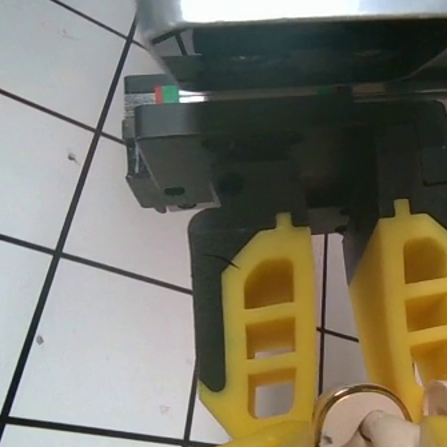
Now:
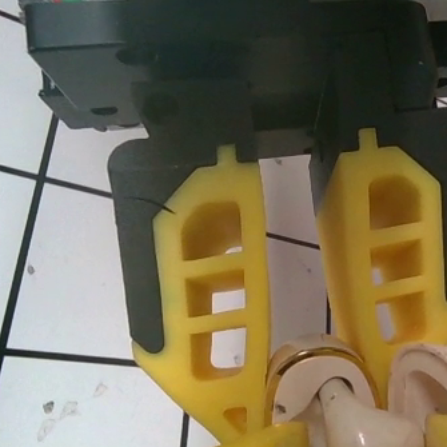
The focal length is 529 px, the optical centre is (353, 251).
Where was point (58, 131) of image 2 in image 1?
[77, 212]
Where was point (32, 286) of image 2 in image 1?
[40, 356]
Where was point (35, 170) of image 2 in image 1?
[53, 246]
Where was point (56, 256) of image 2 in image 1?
[65, 328]
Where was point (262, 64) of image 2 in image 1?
[299, 163]
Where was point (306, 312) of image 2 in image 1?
hidden
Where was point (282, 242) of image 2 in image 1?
hidden
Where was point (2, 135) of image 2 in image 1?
[25, 213]
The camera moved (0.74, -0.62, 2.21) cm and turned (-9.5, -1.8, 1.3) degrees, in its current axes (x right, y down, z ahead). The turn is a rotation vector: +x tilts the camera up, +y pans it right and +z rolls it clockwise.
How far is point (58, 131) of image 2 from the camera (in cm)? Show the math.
In image 1: (77, 212)
Lens distortion: small
Corrected for the turn = (77, 212) rotated by (9.5, 1.8, -1.3) degrees = (89, 129)
Parallax in x = 89 - 58 = 31 px
Pixels from centre = 89 - 353 = -264 px
Depth = (focal length * move right - pixels from centre * move ahead) / parallax = (529 * 0.74 - (-264) * 2.21) / 31 = (391.46 - (-583.44)) / 31 = 974.9 / 31 = 31.4 cm
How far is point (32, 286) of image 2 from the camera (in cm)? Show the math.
In image 1: (40, 356)
Lens distortion: small
Corrected for the turn = (40, 356) rotated by (9.5, 1.8, -1.3) degrees = (69, 272)
Parallax in x = 69 - 32 = 37 px
Pixels from centre = 69 - 353 = -284 px
Depth = (focal length * move right - pixels from centre * move ahead) / parallax = (529 * 0.74 - (-284) * 2.21) / 37 = (391.46 - (-627.64)) / 37 = 1019.1 / 37 = 27.5 cm
